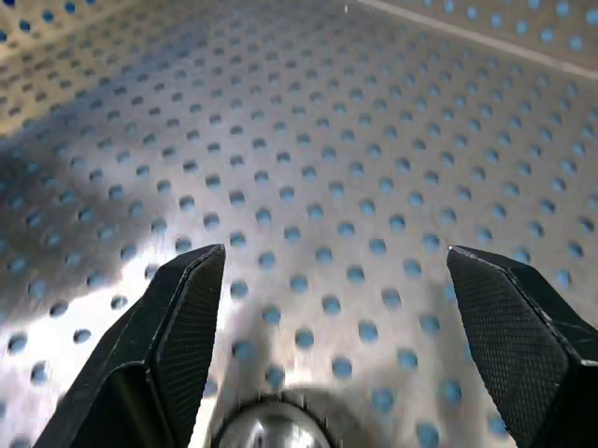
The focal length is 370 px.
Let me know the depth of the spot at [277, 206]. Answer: 15.5 centimeters from the camera.
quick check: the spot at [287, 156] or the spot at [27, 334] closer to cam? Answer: The spot at [27, 334] is nearer the lens.
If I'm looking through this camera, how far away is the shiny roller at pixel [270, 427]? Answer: I'd say 10.7 centimeters.
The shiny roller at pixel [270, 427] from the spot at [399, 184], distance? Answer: 10.8 centimeters
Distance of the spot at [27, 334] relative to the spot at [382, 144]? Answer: Somewhere around 16.1 centimeters.
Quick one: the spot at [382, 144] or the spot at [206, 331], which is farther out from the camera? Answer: The spot at [382, 144] is farther.
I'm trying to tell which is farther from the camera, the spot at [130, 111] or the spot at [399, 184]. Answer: The spot at [130, 111] is the farther one.
